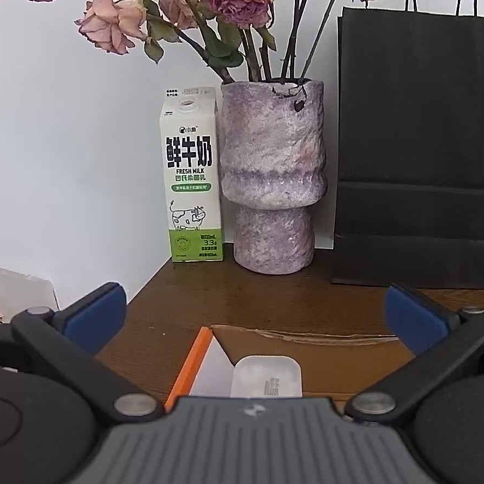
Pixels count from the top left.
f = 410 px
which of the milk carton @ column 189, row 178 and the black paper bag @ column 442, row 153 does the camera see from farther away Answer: The milk carton
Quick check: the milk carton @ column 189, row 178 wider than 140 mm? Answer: No
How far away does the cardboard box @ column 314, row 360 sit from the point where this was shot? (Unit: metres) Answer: Approximately 0.293 m
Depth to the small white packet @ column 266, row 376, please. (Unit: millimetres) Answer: Approximately 228 mm
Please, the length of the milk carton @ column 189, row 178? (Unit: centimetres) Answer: Approximately 23.6 cm
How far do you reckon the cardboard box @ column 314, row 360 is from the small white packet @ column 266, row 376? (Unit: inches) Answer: Approximately 3.1 in
